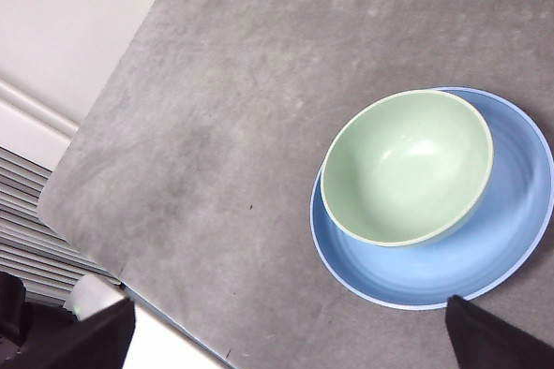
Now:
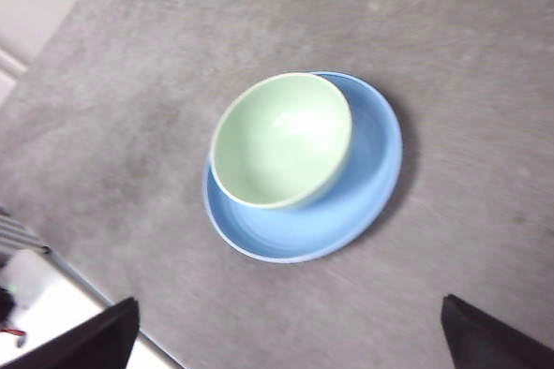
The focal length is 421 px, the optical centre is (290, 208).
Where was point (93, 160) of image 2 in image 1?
[139, 189]
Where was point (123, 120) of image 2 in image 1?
[163, 150]
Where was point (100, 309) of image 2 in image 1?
[151, 318]
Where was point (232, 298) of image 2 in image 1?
[266, 291]
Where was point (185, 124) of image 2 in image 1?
[215, 144]
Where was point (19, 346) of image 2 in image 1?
hidden
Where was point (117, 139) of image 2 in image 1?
[159, 167]
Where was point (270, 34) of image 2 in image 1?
[283, 54]
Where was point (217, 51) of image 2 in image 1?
[238, 78]
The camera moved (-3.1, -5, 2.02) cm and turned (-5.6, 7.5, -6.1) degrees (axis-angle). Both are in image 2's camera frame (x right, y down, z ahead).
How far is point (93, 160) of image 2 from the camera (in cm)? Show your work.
Match in image 1: (139, 189)
Lens distortion: small
Corrected for the turn = (139, 189) rotated by (5.6, -7.5, 6.1) degrees = (77, 125)
Disparity in y = 125 − 160 = -35 px
Pixels from centre = 125 − 208 = -83 px
Depth = (focal length × move down − pixels from centre × move ahead) ÷ disparity = (421 × (-5) − (-83) × 2.02) ÷ (-35) = (-2105 − (-167.66)) ÷ (-35) = -1937.34 ÷ (-35) = 55.4 cm
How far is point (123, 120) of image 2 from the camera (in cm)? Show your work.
Match in image 1: (163, 150)
Lens distortion: small
Corrected for the turn = (163, 150) rotated by (5.6, -7.5, 6.1) degrees = (107, 86)
Disparity in y = 86 − 120 = -34 px
Pixels from centre = 86 − 208 = -122 px
Depth = (focal length × move down − pixels from centre × move ahead) ÷ disparity = (421 × (-5) − (-122) × 2.02) ÷ (-34) = (-2105 − (-246.44)) ÷ (-34) = -1858.56 ÷ (-34) = 54.7 cm
